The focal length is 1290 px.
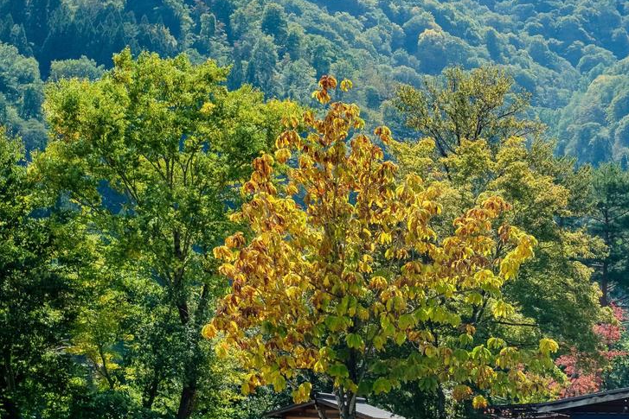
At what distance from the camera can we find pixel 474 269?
33996 millimetres

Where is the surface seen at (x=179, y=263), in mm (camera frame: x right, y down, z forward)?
(-5304, 2156, 51828)

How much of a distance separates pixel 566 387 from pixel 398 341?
89.9 feet

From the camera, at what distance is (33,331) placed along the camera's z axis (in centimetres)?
4906

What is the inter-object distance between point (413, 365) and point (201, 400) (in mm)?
20846

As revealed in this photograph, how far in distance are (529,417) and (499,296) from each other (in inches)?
286

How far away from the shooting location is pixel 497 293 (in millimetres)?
38736

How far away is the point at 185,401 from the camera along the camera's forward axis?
53412 millimetres

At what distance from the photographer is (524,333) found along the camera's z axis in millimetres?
49342

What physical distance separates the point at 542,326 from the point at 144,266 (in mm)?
17020

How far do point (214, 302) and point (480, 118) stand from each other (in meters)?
17.9

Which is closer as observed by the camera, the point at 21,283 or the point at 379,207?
the point at 379,207

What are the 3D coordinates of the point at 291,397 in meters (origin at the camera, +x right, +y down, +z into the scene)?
(-1.09, 8.93, 61.48)

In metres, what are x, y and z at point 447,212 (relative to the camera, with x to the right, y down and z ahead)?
(5.12, 0.13, 49.45)

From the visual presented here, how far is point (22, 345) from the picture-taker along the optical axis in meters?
49.0

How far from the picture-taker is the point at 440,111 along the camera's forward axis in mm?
64013

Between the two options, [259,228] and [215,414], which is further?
[215,414]

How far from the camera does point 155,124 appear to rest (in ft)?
170

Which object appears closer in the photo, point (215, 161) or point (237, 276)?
point (237, 276)

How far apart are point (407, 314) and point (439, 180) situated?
23.5 m

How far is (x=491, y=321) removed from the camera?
49.8 m
